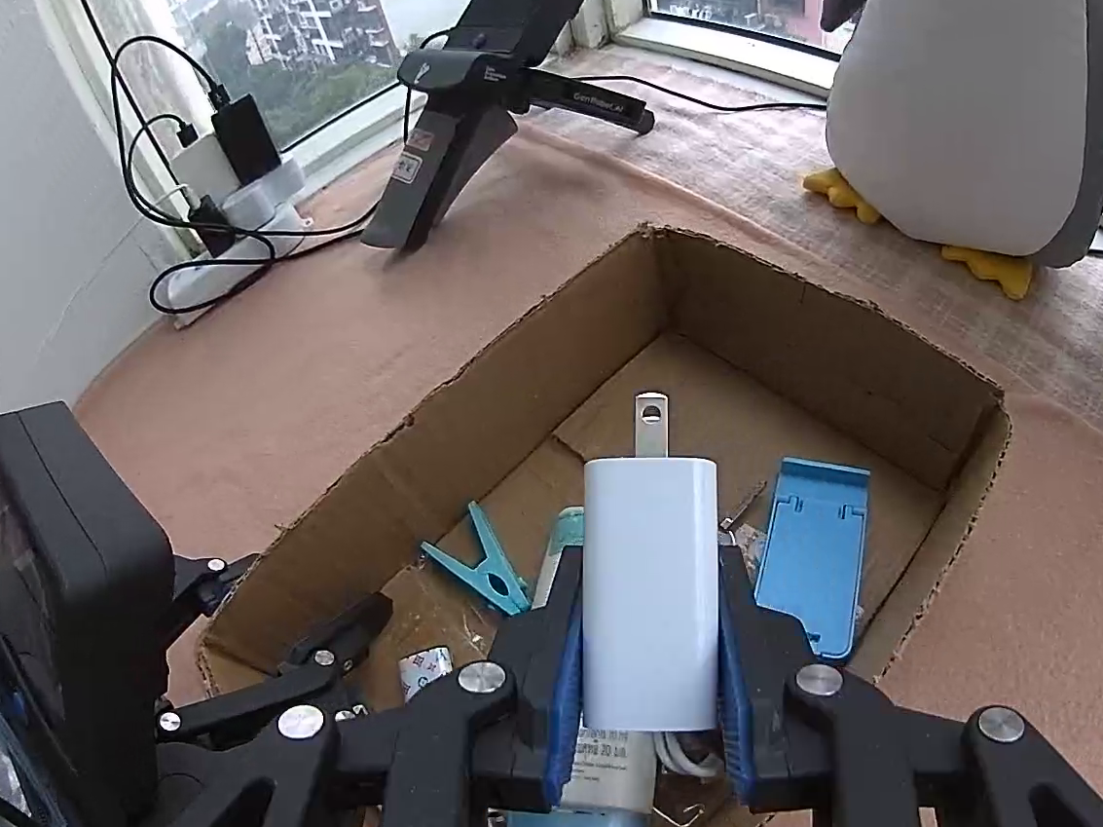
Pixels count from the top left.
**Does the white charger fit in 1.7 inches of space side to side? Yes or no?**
Yes.

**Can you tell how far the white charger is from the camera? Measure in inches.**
3.8 inches.

